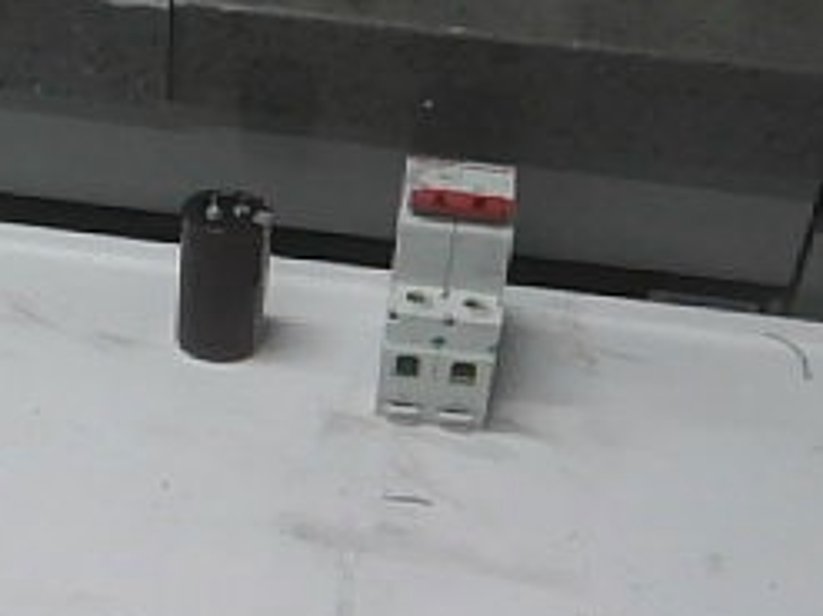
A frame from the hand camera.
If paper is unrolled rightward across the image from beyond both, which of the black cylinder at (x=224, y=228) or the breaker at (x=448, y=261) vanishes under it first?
the black cylinder
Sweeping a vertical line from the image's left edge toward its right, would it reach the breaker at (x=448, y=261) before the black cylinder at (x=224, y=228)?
no
